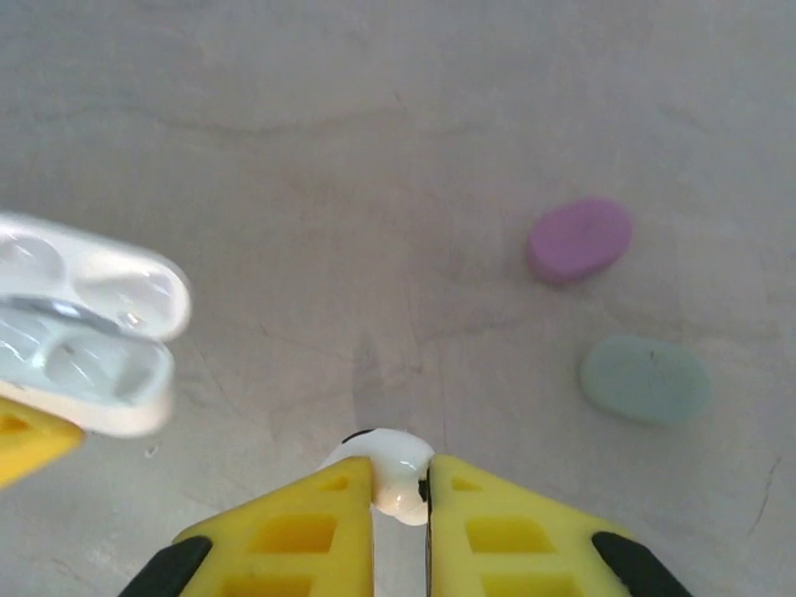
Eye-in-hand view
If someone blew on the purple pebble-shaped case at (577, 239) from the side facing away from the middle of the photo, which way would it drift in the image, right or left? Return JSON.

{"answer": "left"}

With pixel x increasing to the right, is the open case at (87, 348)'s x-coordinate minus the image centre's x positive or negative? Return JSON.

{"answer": "negative"}

